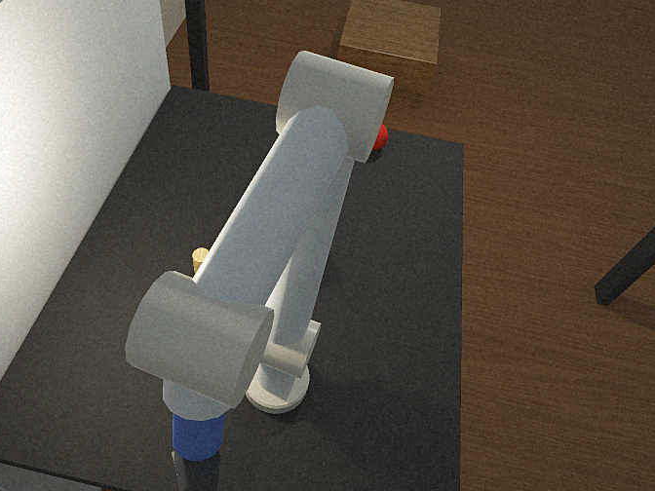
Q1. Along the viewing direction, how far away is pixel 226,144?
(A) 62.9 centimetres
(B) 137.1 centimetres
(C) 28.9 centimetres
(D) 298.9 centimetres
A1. B

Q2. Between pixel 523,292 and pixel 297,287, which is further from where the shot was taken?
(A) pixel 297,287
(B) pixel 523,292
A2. B

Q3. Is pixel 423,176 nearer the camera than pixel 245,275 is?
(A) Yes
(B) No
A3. B

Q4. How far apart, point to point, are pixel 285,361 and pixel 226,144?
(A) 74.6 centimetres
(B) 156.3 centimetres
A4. A

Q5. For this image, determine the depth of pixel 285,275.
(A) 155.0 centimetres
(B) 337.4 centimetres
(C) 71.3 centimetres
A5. C

